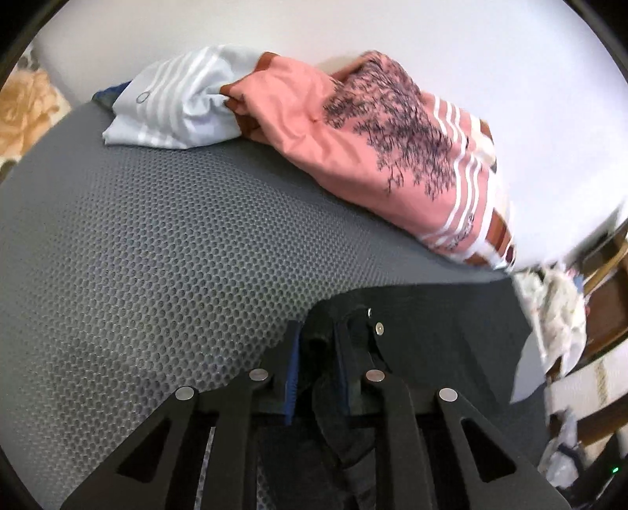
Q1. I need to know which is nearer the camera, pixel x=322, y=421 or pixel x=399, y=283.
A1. pixel x=322, y=421

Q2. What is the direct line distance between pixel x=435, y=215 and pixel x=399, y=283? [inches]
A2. 3.7

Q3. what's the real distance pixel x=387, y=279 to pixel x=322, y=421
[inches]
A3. 6.5

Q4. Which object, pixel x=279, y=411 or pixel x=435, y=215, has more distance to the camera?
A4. pixel x=435, y=215

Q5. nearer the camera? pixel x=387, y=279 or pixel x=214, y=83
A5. pixel x=214, y=83

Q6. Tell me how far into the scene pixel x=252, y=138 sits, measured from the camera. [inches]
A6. 9.4

